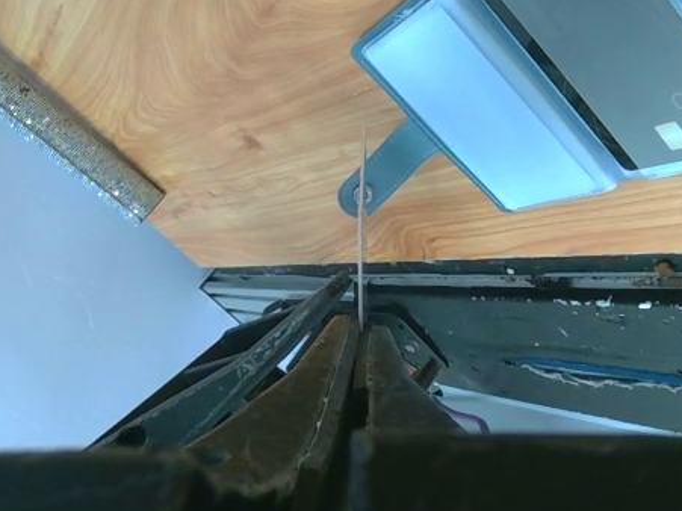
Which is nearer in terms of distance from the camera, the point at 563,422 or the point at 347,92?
the point at 347,92

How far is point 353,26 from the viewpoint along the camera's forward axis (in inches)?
10.59

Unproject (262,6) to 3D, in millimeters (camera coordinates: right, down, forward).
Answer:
(-35, -113, 295)

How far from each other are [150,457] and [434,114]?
0.244 meters

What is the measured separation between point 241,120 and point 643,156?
0.828 feet

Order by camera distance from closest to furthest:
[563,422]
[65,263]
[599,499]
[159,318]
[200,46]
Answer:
[599,499] → [200,46] → [563,422] → [65,263] → [159,318]

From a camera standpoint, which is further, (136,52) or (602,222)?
(136,52)

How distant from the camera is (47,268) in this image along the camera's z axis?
0.730 metres

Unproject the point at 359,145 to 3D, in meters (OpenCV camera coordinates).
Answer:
(0.010, -0.058, 0.342)

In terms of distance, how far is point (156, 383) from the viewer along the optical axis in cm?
78.8

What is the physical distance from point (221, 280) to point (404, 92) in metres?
0.537

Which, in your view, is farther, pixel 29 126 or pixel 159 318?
pixel 159 318

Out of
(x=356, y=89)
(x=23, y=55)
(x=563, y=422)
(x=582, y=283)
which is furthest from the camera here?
(x=23, y=55)

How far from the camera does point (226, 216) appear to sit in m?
0.563

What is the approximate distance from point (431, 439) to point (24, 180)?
0.771 m

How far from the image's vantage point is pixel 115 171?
0.586 m

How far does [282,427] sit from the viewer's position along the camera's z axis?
0.258 ft

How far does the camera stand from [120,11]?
1.255 feet

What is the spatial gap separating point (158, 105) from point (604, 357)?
336 millimetres

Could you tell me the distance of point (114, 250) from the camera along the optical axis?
2.509ft

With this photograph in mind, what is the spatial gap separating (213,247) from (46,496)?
0.634 meters

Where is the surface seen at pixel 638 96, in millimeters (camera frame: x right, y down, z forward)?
(92, -49, 192)

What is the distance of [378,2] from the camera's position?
249mm
